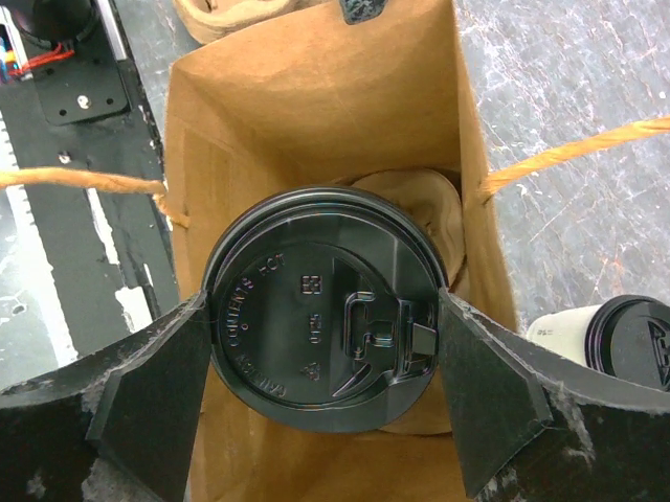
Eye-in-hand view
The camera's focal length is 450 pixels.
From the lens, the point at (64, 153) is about 38.5 cm away.
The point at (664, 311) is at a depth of 34.7 cm.
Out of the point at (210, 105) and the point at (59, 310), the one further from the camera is the point at (59, 310).
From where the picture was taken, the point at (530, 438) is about 7.9 cm away.
